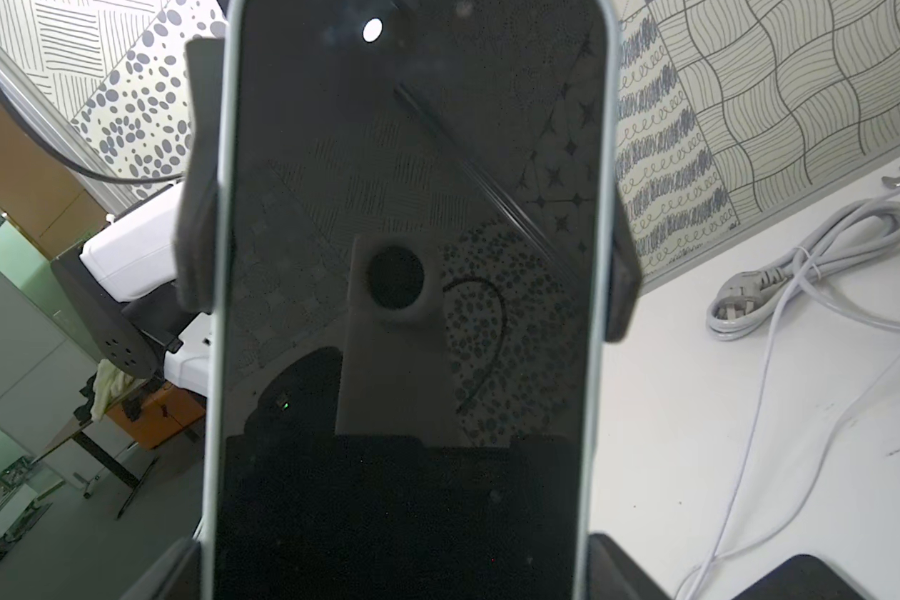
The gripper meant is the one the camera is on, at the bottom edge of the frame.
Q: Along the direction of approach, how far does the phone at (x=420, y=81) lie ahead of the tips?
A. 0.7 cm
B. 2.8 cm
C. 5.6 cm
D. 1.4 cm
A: B
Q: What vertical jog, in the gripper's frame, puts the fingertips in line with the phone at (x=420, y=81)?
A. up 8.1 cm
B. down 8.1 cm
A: A
